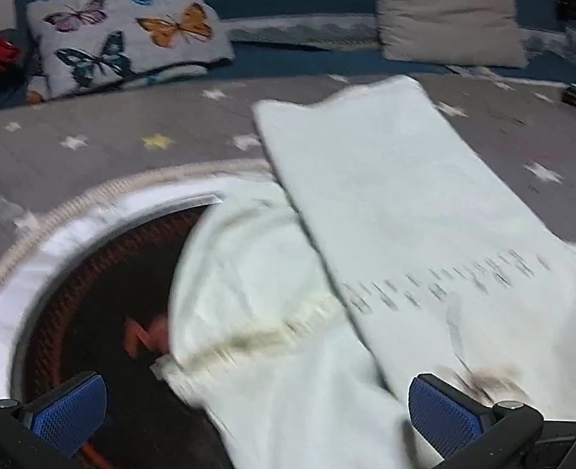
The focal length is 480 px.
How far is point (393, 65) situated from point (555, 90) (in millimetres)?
1138

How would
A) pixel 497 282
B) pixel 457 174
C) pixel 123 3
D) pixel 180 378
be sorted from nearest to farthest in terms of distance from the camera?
pixel 180 378 → pixel 497 282 → pixel 457 174 → pixel 123 3

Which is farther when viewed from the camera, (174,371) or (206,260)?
(206,260)

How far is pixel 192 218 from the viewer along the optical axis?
1.014 ft

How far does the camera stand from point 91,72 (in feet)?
4.298

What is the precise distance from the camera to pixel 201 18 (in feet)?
4.761

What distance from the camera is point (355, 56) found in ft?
5.355

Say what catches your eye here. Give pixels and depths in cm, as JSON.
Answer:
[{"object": "pale green garment", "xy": [415, 261], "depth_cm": 24.2}]

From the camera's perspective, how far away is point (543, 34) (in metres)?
1.733

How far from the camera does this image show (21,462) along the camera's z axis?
67 mm

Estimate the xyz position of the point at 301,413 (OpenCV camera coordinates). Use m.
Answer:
(0.006, 0.075, 0.190)

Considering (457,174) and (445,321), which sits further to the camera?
(457,174)

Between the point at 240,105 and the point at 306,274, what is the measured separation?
9.53 inches

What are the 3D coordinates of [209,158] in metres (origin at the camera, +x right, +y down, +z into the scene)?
(-0.060, -0.059, 0.363)

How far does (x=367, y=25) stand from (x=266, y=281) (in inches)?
67.39

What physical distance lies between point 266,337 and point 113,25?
56.90 inches

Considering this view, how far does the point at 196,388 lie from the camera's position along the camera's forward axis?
19.9 centimetres

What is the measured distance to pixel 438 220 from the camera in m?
0.265
